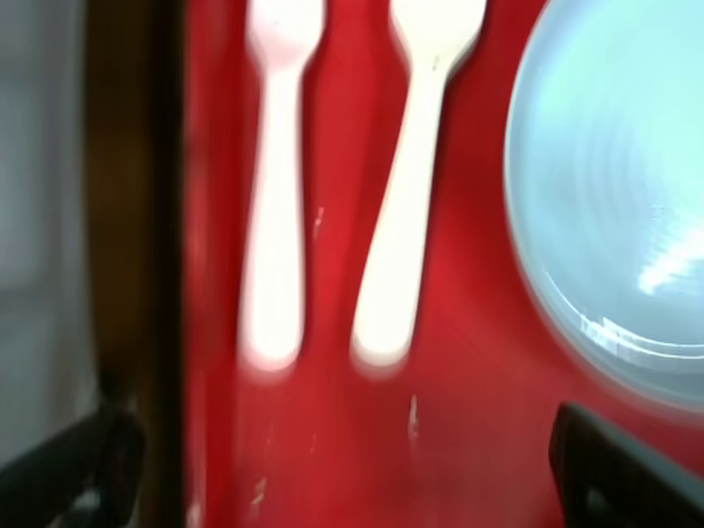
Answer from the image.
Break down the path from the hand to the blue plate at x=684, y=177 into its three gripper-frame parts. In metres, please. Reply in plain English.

To get to the blue plate at x=684, y=177: 0.131 m right, 0.015 m up and 0.114 m forward.

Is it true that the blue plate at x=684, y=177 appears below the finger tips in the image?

No.

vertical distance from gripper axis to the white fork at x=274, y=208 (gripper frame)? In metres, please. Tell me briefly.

Estimate: 0.011 m up.

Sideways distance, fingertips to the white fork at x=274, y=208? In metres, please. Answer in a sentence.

It comes to 0.025 m left.

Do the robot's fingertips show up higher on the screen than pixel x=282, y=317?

No.

